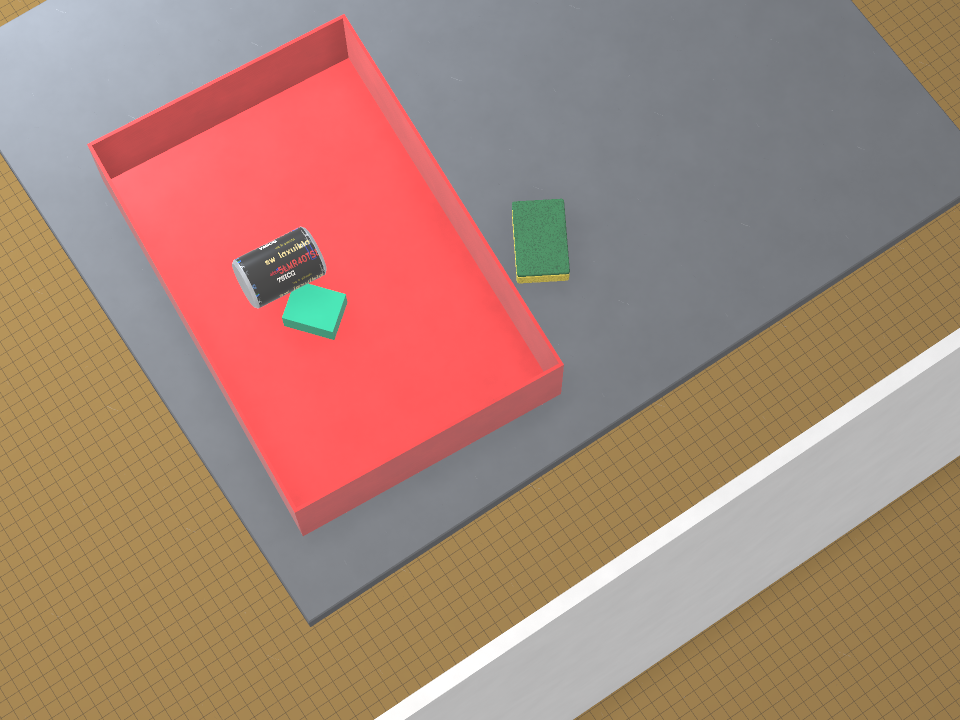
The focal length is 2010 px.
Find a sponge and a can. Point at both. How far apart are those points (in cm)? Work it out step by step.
Sponge: at (540, 241), depth ≈ 278.6 cm
Can: at (279, 267), depth ≈ 269.5 cm
Gap in the image plane ≈ 35.5 cm
Depth gap = 278.6 − 269.5 = 9.1 cm
Distance = √(gap in the image plane² + depth gap²) = √(35.5² + 9.1²) = 36.6 cm
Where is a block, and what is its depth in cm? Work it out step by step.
Location: (315, 310)
Edge pixels: (287, 302), (341, 317)
Apparent size = √((341 − 287)² + (317 − 302)²) = 56 px
Real size ≈ 7.7 cm
Distance from the camera = focal length × real size / apparent size = 2010 × 7.7 / 56 = 276.4 cm
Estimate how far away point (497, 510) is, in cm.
342.9
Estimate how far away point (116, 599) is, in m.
3.381
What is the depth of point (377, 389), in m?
2.745
